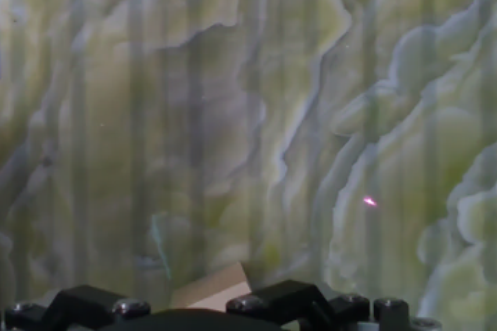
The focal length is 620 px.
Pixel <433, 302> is 0.0 centimetres above the table.
